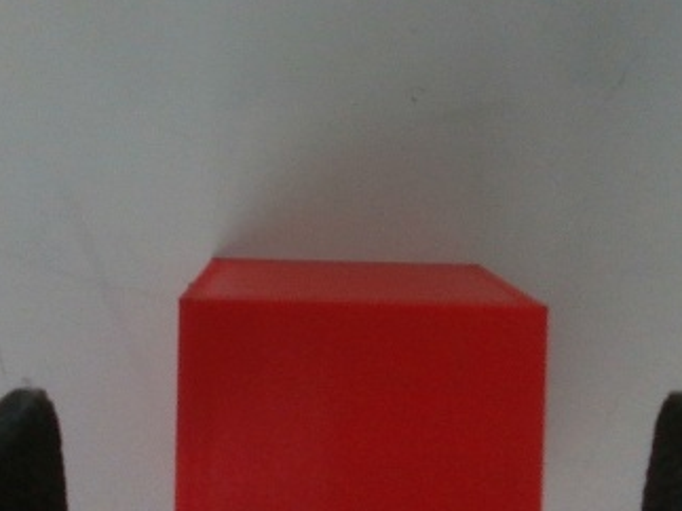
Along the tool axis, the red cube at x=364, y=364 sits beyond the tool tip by 1.5 centimetres.
